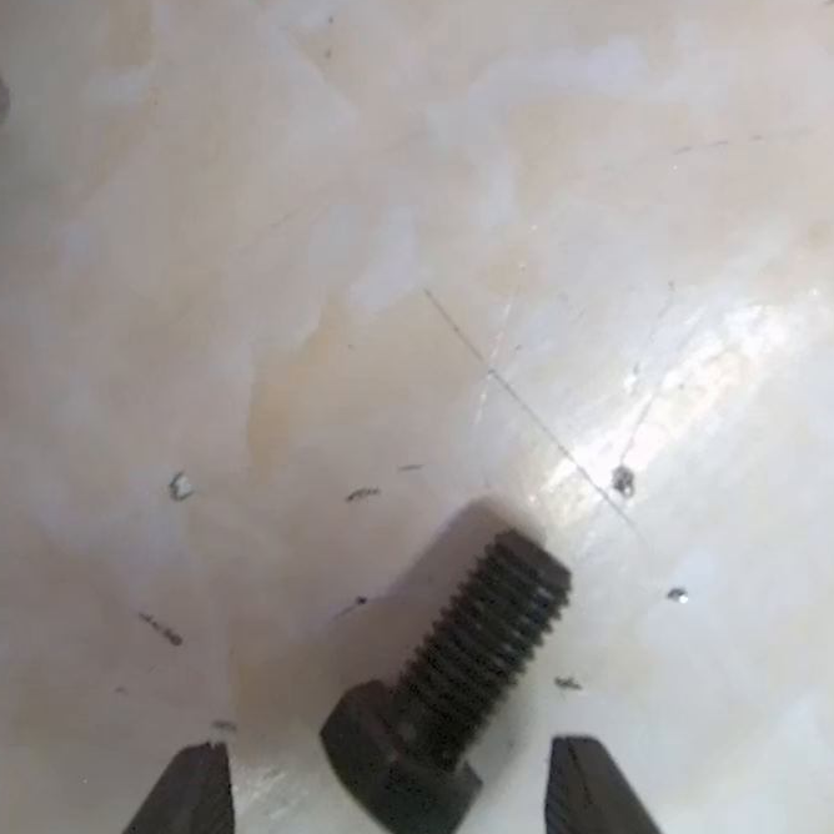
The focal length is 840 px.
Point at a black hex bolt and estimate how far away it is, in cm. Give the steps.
Pixel: (397, 737)
Opposite edges: (367, 811), (542, 548)
Size in the image = √((542 - 367)² + (811 - 548)²) = 316 px
Physical size ≈ 3.6 cm
Distance = focal length · physical size / size in the image = 840 · 3.6 / 316 = 9.6 cm
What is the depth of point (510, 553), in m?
0.097
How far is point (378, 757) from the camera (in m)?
0.100
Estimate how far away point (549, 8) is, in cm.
9.6
